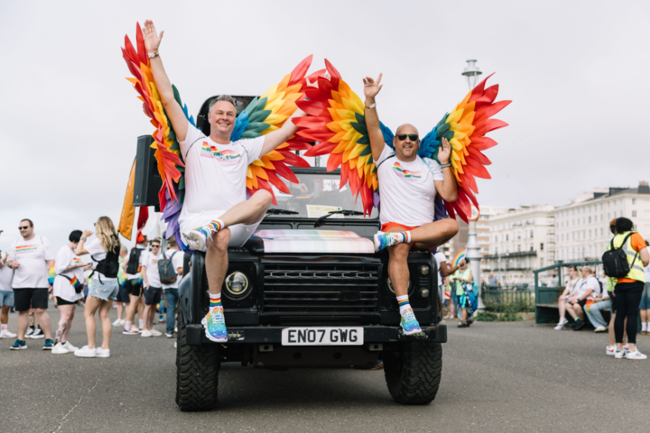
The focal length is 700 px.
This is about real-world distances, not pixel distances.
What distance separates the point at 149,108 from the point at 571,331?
11720mm

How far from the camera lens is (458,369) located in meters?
8.50

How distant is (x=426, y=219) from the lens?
233 inches

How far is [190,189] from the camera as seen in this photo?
227 inches

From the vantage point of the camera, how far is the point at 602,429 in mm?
5066

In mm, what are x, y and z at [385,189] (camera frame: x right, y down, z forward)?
(518, -226, 5984)

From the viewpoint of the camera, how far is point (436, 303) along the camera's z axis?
5.54m

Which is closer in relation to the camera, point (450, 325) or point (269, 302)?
point (269, 302)

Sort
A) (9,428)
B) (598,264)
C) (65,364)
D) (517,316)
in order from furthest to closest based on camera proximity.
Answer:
(517,316)
(598,264)
(65,364)
(9,428)

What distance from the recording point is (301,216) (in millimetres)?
6645

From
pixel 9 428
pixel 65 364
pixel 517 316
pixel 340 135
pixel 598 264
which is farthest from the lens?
pixel 517 316

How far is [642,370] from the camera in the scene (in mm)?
8367

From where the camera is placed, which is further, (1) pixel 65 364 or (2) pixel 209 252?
(1) pixel 65 364

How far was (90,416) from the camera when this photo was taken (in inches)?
217

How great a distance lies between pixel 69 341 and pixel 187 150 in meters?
7.66

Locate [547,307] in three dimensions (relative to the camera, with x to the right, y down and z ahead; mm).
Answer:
(5149, 2099, 16297)

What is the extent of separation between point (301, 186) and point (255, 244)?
158 centimetres

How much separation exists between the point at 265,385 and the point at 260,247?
7.68ft

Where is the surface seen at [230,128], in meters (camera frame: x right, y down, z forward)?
(-0.79, -0.73, 5.87)

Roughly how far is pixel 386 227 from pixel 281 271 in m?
1.05

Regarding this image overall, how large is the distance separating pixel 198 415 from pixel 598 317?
11.1m

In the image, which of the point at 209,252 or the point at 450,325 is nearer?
the point at 209,252

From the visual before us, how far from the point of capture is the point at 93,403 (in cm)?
607
